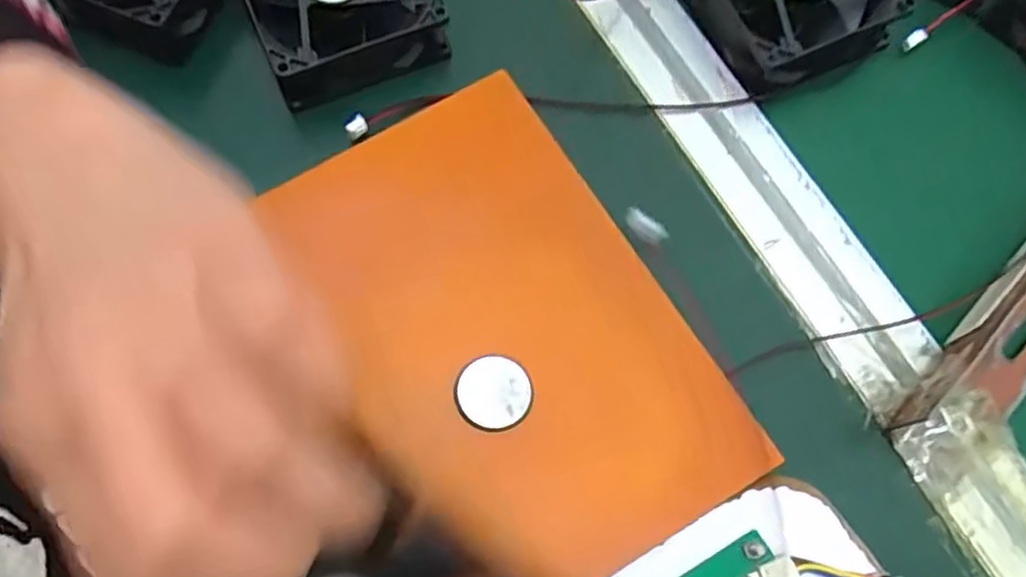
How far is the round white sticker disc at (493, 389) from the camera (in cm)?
27.4
